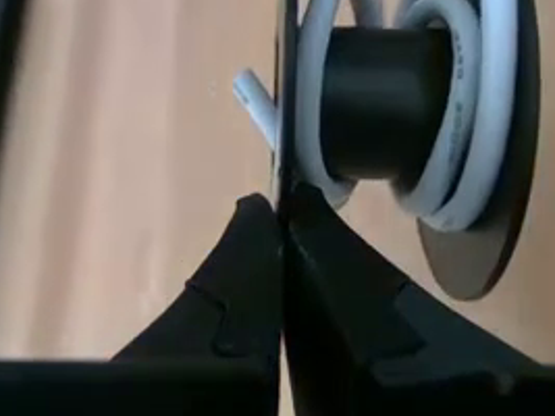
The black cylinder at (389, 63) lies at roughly 11.2 cm from the camera.
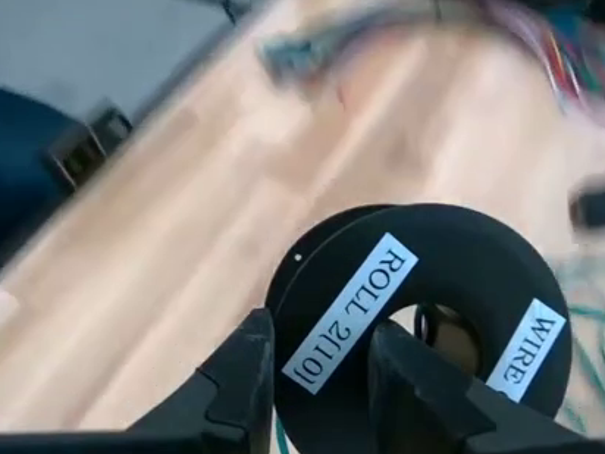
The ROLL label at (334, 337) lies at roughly 10.2 cm from the camera.
